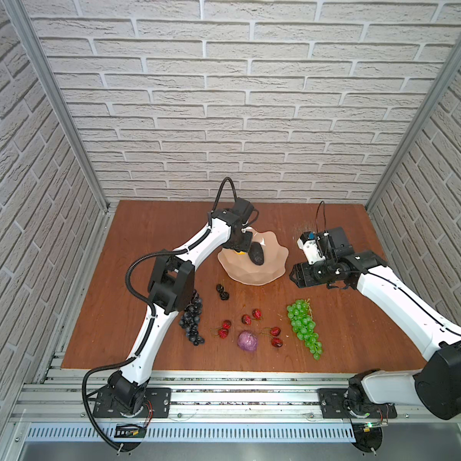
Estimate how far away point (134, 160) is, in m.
1.103
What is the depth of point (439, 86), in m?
0.862
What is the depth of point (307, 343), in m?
0.847
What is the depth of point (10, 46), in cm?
71.5
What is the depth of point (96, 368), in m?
0.676
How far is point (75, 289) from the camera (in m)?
1.021
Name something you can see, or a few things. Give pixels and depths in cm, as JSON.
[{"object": "purple fake fig", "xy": [247, 341], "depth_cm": 81.8}, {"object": "green grape bunch", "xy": [300, 312], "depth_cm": 88.4}, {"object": "black cherry pair", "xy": [223, 296], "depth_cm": 94.1}]
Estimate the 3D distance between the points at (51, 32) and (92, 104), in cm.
20.5
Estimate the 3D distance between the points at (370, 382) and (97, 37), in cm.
113.1
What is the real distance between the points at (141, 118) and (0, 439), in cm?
100.0
